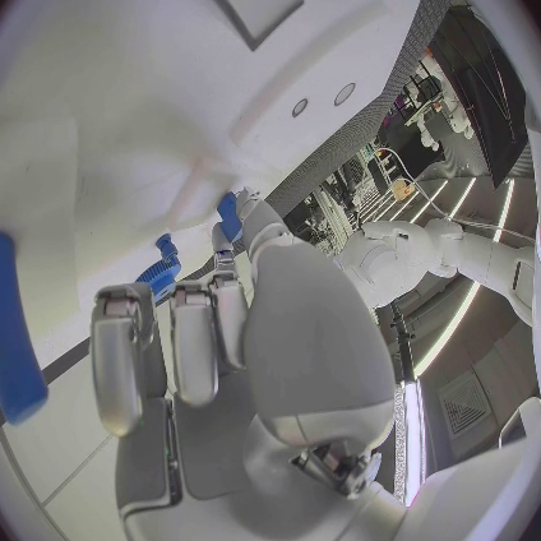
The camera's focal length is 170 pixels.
[request] From where this photo was taken, how far away is point (403,359)?
[a] 120.0 centimeters [b] 179.1 centimeters [c] 53.9 centimeters [d] 80.4 centimeters
[reply] c
[request] Which of point (241,93) and point (165,236) is the camera farther from?
[a] point (241,93) [b] point (165,236)
[reply] b
[request] how much further back is point (148,277) compared to point (163,212)
[a] 1.1 centimeters [b] 4.8 centimeters [c] 2.3 centimeters
[reply] b
[request] How far from the camera would you say point (177,235) is?
[a] 13.8 centimeters [b] 6.9 centimeters [c] 27.6 centimeters
[reply] a
[request] please estimate depth for point (188,245)
[a] 53.9 centimeters [b] 92.8 centimeters [c] 18.2 centimeters [d] 31.3 centimeters
[reply] c
[request] Please compute the straight-line distance between point (188,245) and point (177,235).
[a] 4.5 centimeters [b] 7.8 centimeters
[reply] a
[request] What is the direct line distance between point (165,236) and point (163,212)?
[a] 6.0 centimeters [b] 3.2 centimeters
[reply] b
